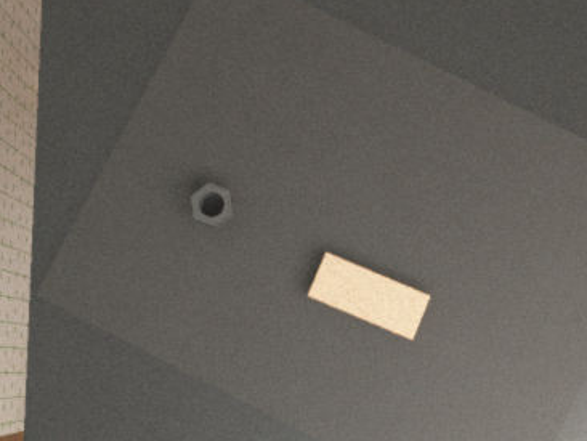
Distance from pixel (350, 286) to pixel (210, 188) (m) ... 0.14
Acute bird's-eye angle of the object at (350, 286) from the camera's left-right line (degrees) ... 23
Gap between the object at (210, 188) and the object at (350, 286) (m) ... 0.08
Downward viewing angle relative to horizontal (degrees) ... 82
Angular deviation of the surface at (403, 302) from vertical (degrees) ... 90
